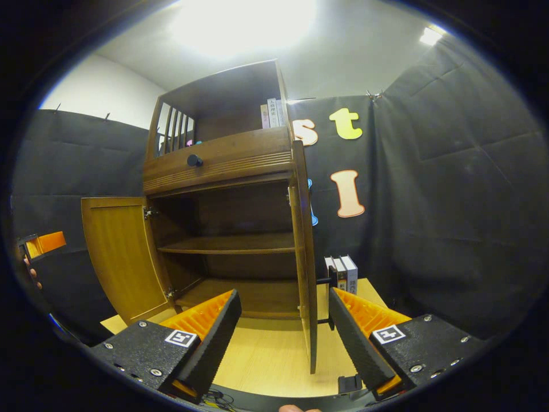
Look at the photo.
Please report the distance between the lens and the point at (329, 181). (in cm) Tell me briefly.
The z-distance from the camera to the point at (329, 181) is 106.4 centimeters.
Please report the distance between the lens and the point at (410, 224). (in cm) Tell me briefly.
The z-distance from the camera to the point at (410, 224) is 66.1 centimeters.
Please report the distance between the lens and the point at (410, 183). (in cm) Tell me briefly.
The z-distance from the camera to the point at (410, 183) is 68.7 centimeters.
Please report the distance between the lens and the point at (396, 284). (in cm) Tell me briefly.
The z-distance from the camera to the point at (396, 284) is 72.9 centimeters.
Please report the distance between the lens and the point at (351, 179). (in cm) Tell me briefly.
The z-distance from the camera to the point at (351, 179) is 103.6 centimeters.
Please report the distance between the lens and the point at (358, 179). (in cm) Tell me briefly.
The z-distance from the camera to the point at (358, 179) is 102.6 centimeters.
